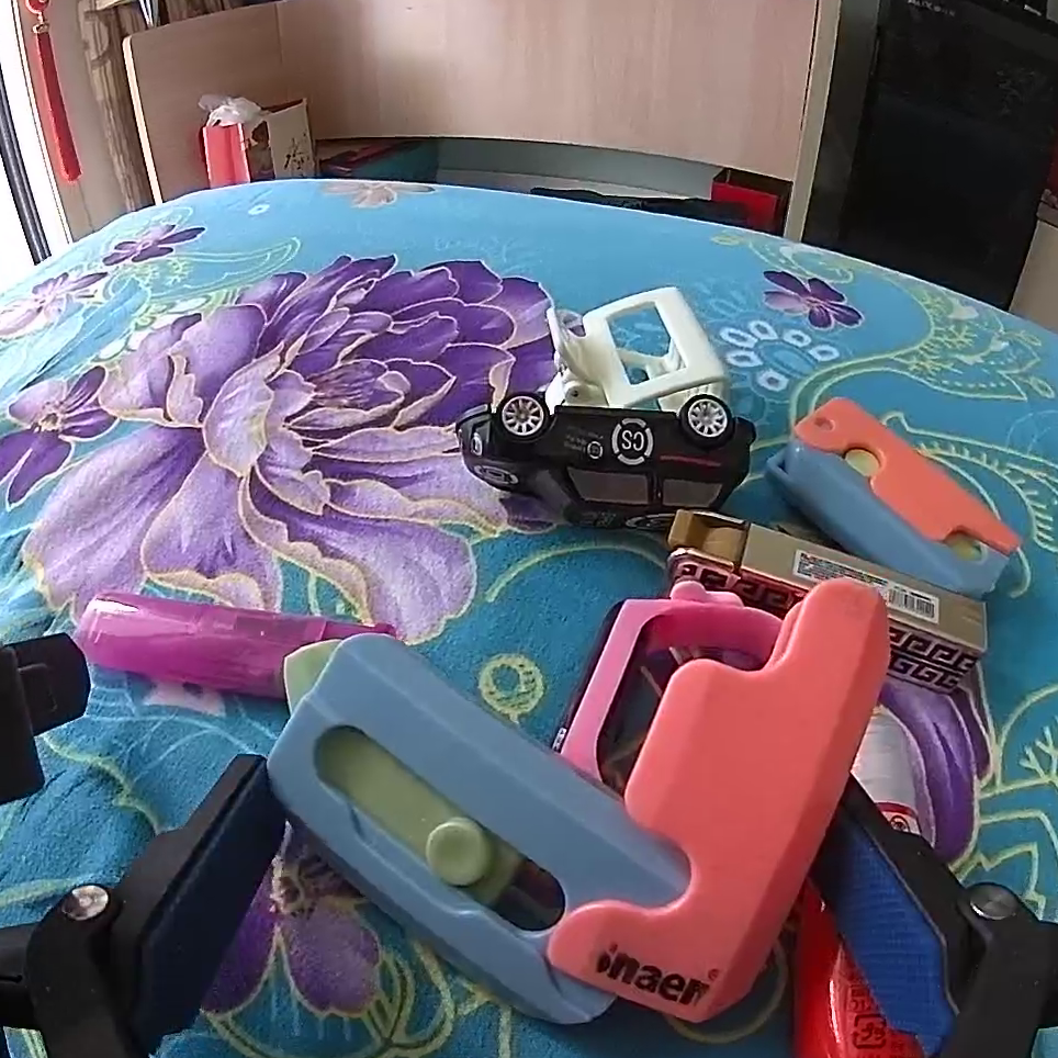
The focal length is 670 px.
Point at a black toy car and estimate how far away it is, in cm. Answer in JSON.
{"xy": [614, 461], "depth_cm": 15.6}
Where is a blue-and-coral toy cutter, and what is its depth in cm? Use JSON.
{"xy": [493, 812], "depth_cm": 9.4}
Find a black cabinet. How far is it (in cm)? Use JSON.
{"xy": [943, 143], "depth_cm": 78.1}
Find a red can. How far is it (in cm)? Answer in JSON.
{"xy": [855, 1010], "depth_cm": 8.2}
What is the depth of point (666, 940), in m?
0.09
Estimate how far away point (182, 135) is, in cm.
104.4
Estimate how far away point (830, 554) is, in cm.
14.7
